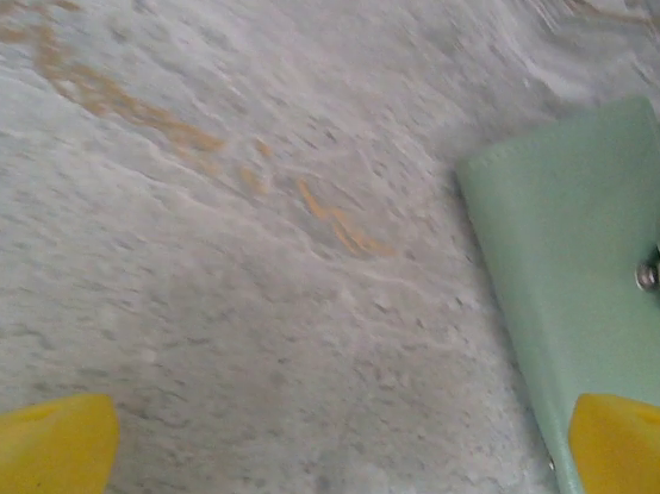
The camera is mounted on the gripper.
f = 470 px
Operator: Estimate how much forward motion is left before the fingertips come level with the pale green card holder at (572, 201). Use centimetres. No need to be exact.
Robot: 6 centimetres
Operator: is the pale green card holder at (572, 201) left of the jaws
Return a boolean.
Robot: False
